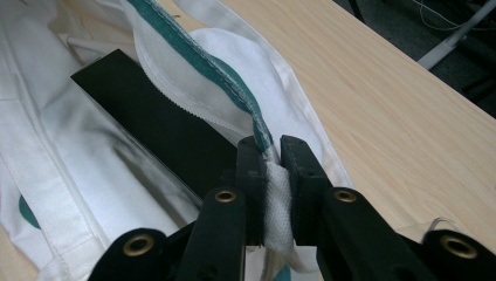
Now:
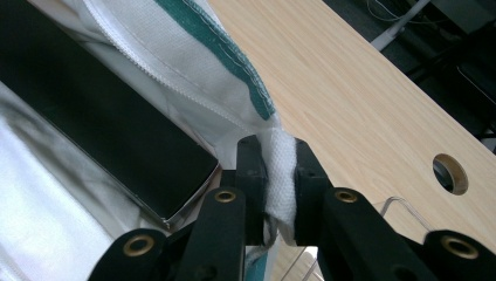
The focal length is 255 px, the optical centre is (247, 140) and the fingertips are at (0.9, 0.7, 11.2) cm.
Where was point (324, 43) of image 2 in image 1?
[370, 67]
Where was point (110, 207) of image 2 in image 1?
[185, 216]
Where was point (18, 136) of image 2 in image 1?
[120, 158]
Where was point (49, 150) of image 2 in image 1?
[139, 168]
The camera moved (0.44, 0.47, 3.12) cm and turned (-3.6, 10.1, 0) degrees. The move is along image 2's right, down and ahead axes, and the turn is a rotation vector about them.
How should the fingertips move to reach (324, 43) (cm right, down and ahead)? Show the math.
In image 1: (370, 67)
Lens distortion: small
Without the rotation = (370, 67) rotated by (3.6, -10.1, 0) degrees = (320, 55)
Disparity in y = 55 - 43 = 12 px
Pixels from centre = 55 - 140 = -85 px
Depth = (focal length * move down - pixels from centre * move ahead) / disparity = (255 * 0.47 - (-85) * 3.12) / 12 = (119.85 - (-265.2)) / 12 = 385.05 / 12 = 32.1 cm
Right of the camera = (x - centre x) * depth / focal length = (324 - 247) * 32.1 / 255 = 9.7 cm
Down from the camera = (y - centre y) * depth / focal length = (43 - 140) * 32.1 / 255 = -12.2 cm
Offset = (right, down, depth) - fingertips = (9.7, -12.2, 32.1) - (0.9, 0.7, 11.2) = (8.8, -12.9, 20.9) cm
Would the fingertips close on that exact spot? no
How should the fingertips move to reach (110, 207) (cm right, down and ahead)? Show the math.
In image 1: (185, 216)
Lens distortion: small
Without the rotation = (185, 216) rotated by (3.6, -10.1, 0) degrees = (136, 203)
Disparity in x = 136 - 110 = 26 px
Pixels from centre = 136 - 247 = -111 px
Depth = (focal length * move right - pixels from centre * move ahead) / disparity = (255 * 0.44 - (-111) * 3.12) / 26 = (112.2 - (-346.32)) / 26 = 458.52 / 26 = 17.6 cm
Right of the camera = (x - centre x) * depth / focal length = (110 - 247) * 17.6 / 255 = -9.5 cm
Down from the camera = (y - centre y) * depth / focal length = (207 - 140) * 17.6 / 255 = 4.6 cm
Offset = (right, down, depth) - fingertips = (-9.5, 4.6, 17.6) - (0.9, 0.7, 11.2) = (-10.4, 3.9, 6.4) cm
Would the fingertips close on that exact spot? no
